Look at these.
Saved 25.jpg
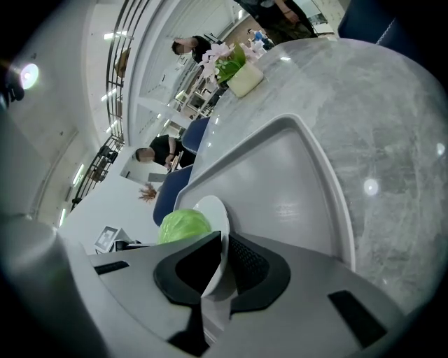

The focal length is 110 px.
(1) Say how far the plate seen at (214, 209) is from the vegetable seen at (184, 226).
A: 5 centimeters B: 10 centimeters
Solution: A
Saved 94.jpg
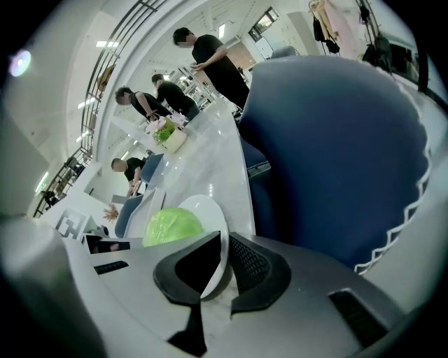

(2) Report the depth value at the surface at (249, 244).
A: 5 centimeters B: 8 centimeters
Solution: B
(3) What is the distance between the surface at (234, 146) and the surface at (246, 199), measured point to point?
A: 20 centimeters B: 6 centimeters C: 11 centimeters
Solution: C
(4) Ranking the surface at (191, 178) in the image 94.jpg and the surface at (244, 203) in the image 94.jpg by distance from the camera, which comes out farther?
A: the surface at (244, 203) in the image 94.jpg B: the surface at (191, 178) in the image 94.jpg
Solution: B
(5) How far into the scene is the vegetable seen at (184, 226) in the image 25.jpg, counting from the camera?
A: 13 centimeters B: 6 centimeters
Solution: A
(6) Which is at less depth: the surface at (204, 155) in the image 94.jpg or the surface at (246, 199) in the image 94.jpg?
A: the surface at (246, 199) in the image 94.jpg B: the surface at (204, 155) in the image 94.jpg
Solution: A
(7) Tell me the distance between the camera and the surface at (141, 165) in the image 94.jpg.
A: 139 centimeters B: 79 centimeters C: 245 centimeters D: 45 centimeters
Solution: A
